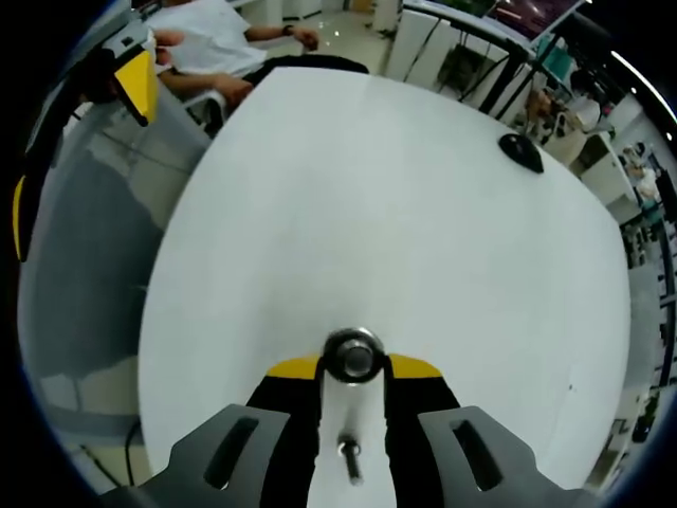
- real distance point (360, 303) to the large washer located at (351, 357) (cm): 6.9
- camera depth of point (271, 334) (cm): 17.1
- viewer distance to point (421, 156) (cm): 24.1
- depth of point (360, 303) (cm): 18.5
- spatial distance point (421, 156) to point (413, 344) (cm): 21.1
